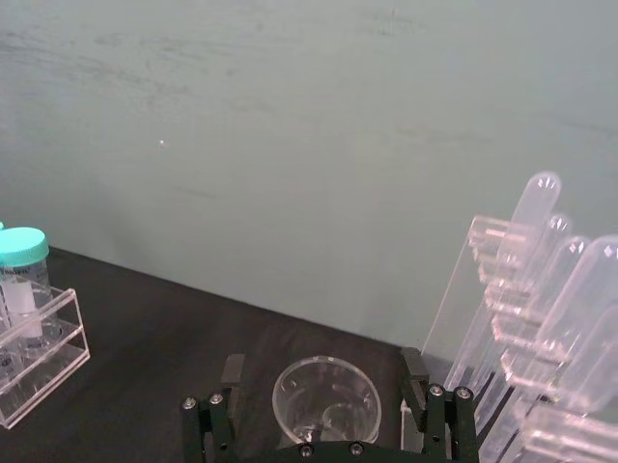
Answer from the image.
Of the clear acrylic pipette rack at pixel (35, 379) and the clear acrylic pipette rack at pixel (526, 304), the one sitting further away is the clear acrylic pipette rack at pixel (35, 379).
